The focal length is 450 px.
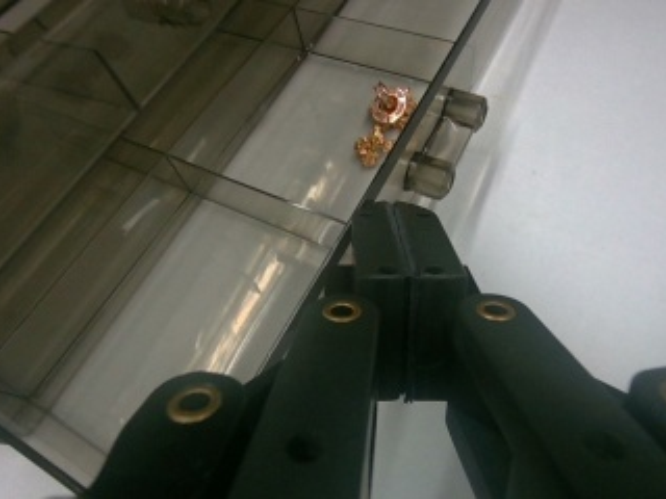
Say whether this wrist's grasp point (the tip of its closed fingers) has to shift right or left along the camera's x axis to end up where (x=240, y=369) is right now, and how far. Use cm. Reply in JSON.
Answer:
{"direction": "left", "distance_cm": 4.1}

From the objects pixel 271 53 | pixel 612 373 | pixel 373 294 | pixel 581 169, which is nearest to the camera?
pixel 373 294

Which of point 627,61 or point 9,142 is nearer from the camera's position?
point 9,142

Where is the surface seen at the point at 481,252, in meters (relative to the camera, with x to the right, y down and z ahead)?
(0.041, 0.001, 0.122)

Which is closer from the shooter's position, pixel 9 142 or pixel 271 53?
pixel 9 142

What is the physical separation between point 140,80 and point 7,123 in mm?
33

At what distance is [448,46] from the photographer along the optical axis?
166mm

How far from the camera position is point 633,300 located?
10.7 centimetres

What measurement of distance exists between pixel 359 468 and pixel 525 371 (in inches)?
1.02

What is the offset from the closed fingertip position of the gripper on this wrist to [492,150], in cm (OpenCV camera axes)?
(3.3, -3.3, 2.7)

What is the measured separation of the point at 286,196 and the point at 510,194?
6.9 cm

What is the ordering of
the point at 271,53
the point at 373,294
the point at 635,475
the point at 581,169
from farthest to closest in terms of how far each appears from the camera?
the point at 271,53, the point at 581,169, the point at 373,294, the point at 635,475

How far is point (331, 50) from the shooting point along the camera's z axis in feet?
0.585

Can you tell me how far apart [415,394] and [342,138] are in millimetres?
98

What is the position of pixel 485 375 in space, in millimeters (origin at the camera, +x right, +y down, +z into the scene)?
(21, 17, 60)

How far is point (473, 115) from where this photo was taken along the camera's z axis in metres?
0.111

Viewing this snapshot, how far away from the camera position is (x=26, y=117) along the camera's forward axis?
0.316 feet

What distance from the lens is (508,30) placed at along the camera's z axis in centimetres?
16.5

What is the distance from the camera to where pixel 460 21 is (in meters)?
0.172

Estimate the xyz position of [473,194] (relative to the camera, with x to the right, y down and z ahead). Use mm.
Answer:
(42, -16, 132)

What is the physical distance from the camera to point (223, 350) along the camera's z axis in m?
0.123

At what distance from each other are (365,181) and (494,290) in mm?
52

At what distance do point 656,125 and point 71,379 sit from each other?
18.3cm

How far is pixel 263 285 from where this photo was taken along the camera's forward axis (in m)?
0.131

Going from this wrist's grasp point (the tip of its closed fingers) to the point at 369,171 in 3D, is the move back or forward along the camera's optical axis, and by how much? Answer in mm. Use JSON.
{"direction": "forward", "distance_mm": 33}

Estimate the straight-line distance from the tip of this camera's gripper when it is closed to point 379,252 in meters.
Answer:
0.029

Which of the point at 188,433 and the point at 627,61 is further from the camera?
the point at 627,61
